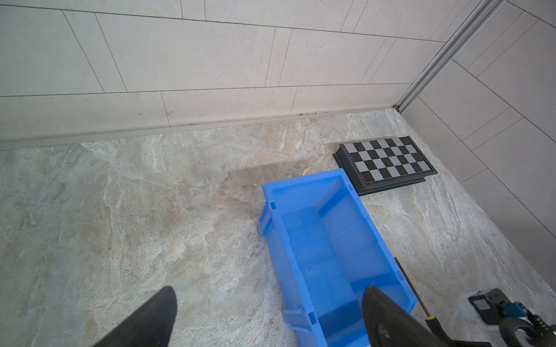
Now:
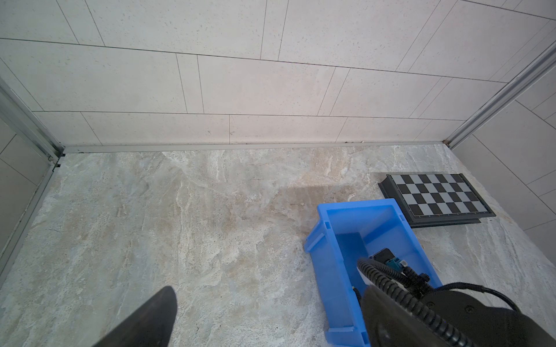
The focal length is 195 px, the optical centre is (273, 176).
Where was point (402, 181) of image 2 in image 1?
[354, 149]
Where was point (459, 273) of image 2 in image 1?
[407, 231]
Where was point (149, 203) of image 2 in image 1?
[66, 208]
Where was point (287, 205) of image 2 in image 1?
[239, 188]
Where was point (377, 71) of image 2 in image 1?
[322, 32]
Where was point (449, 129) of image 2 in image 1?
[398, 93]
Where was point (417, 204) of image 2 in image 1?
[368, 170]
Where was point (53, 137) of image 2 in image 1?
out of view
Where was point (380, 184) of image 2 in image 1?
[334, 154]
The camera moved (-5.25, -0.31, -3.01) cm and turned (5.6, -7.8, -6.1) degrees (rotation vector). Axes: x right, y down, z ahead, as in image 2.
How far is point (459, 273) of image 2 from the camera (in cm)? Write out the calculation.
Same point in image 1: (407, 231)
Lens distortion: small, but non-square pixels can throw off triangulation
Depth by eye ~ 42.6 cm
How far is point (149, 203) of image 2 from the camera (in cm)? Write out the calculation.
Same point in image 1: (66, 208)
Lens distortion: small
Without the rotation = (66, 208) rotated by (-5.6, 7.8, 6.1) degrees = (110, 204)
Parallax in x = 110 - 149 = -39 px
Pixels from centre = 110 - 273 = -163 px
Depth = (focal length * move right - pixels from centre * move ahead) / parallax = (195 * (-5.25) - (-163) * (-3.01)) / (-39) = (-1023.75 - 490.63) / (-39) = -1514.38 / (-39) = 38.8 cm
